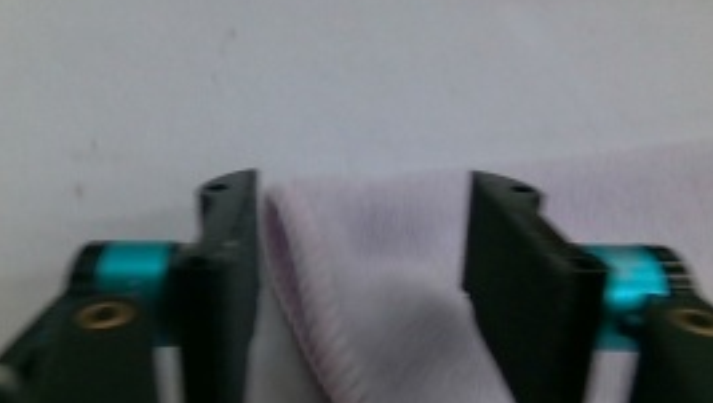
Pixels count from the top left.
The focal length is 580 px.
What is the depth value of the spot at pixel <241, 12> in cm?
16.4
Which is closer to the camera if you compare the spot at pixel <490, 364> and the spot at pixel <676, 36>?
spot at pixel <490, 364>
I need to know if the spot at pixel <580, 201> is closer than 7.5 cm to the camera.
no
From where the camera sits, does the spot at pixel <676, 273> lie nearer than the spot at pixel <110, 46>?
yes
How far would I have to move to get from the spot at pixel <241, 12> to the spot at pixel <110, 46> in a straight line in cm?
4.0
Is the spot at pixel <1, 396> more distant from the camera than 10 cm?
no
What distance separates the spot at pixel <490, 364> from the spot at pixel <580, 201> in cm?
7.6
